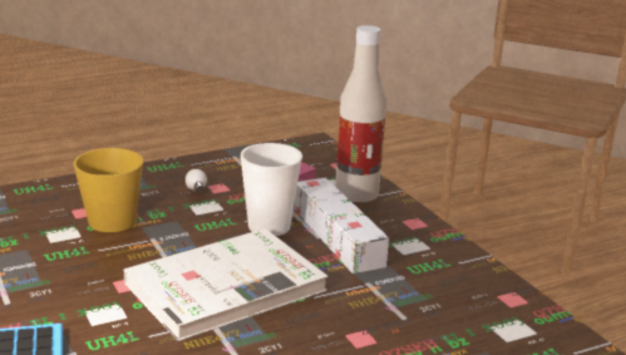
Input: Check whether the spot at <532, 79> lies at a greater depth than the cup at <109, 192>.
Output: yep
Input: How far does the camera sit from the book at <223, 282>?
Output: approximately 99.0 centimetres
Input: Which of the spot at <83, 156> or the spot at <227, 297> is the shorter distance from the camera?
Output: the spot at <227, 297>
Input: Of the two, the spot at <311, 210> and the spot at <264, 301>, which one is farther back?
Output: the spot at <311, 210>
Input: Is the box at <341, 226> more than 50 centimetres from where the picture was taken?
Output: yep
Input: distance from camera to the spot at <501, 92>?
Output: approximately 277.1 centimetres
